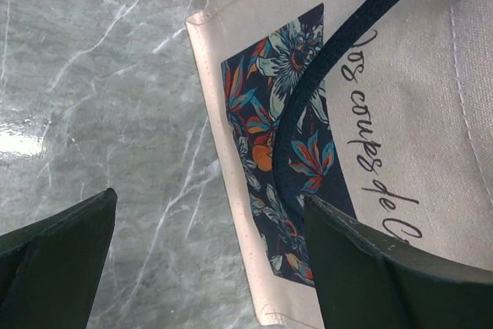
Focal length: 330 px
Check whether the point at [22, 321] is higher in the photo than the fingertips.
no

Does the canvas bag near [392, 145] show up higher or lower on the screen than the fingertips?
higher

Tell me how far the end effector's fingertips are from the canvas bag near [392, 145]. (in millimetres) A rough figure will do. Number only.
110

